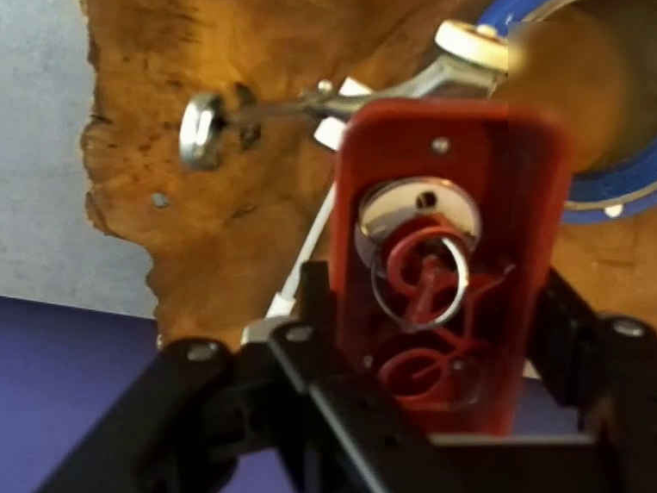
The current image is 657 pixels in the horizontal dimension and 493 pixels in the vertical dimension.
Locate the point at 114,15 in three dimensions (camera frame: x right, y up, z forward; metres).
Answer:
(-0.071, 0.076, 0.205)

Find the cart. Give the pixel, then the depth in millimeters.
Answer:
[525,199], 151 millimeters

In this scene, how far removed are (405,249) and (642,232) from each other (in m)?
0.161

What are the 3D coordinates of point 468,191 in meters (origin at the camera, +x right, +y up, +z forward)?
(0.035, 0.014, 0.157)

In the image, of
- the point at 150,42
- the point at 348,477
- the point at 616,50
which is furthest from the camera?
the point at 616,50

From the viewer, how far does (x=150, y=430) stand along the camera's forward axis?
0.096 meters

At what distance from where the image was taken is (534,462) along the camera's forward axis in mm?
94

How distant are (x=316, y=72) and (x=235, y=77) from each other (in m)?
0.032

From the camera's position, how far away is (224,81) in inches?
9.14

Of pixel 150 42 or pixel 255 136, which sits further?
pixel 255 136

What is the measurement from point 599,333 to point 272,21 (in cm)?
15.8

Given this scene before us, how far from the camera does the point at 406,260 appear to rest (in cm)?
15.5

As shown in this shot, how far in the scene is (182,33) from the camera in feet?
0.718

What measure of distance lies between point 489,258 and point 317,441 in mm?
80

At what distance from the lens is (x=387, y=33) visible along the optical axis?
0.775ft

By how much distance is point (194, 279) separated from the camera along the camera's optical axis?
0.269 meters

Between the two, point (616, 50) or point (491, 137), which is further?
point (616, 50)

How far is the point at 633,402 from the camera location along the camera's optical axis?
0.319ft
